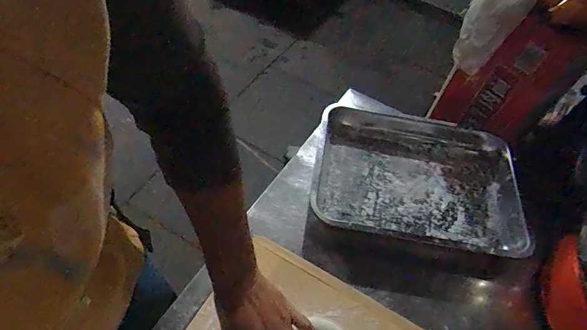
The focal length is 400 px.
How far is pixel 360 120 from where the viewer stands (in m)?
0.73

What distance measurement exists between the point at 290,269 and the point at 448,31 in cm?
49.5

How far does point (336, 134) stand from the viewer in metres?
0.73

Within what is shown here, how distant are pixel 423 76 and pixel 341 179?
1.028ft

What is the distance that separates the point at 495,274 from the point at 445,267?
0.07 m

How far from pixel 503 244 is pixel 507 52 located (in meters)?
0.32

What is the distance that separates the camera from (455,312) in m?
0.57

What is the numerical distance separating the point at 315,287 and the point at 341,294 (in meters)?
0.04

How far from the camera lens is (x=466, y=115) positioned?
0.83 m

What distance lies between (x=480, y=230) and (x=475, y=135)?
181mm

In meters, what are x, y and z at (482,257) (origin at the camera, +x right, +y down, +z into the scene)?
(0.288, 0.142, 0.603)

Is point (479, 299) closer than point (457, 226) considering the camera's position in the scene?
Yes

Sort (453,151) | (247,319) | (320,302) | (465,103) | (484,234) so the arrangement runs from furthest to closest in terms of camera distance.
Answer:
(465,103), (453,151), (484,234), (320,302), (247,319)

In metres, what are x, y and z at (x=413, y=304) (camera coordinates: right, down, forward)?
(0.175, 0.202, 0.575)

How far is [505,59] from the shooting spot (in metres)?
0.67

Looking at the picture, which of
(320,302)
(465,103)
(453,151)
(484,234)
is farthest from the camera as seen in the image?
(465,103)

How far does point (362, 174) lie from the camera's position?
2.268ft

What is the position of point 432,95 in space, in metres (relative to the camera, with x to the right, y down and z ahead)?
(0.299, -0.149, 0.854)

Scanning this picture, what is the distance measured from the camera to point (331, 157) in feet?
2.31

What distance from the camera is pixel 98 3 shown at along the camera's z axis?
171 mm

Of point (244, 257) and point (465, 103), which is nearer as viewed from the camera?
point (244, 257)

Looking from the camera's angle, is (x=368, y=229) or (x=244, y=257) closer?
(x=244, y=257)

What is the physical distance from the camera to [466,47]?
690 millimetres
